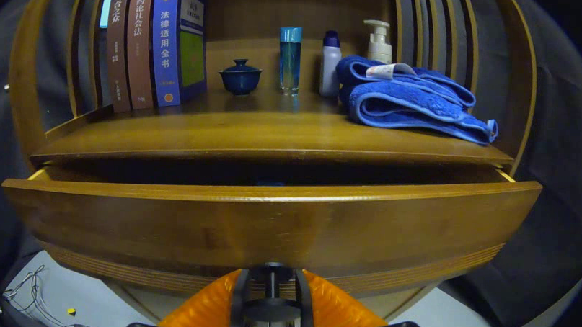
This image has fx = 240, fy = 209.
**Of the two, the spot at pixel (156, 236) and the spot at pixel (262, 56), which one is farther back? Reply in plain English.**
Between the spot at pixel (262, 56) and the spot at pixel (156, 236), the one that lies farther from the camera is the spot at pixel (262, 56).

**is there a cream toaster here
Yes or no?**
no

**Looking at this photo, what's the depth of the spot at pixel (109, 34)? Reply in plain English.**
In this image, the depth of the spot at pixel (109, 34) is roughly 23.5 cm.

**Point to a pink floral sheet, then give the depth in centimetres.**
The camera can't see the pink floral sheet from here.

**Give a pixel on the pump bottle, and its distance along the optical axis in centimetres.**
(379, 41), 35.9 cm

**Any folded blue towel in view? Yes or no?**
yes

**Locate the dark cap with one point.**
(332, 39)

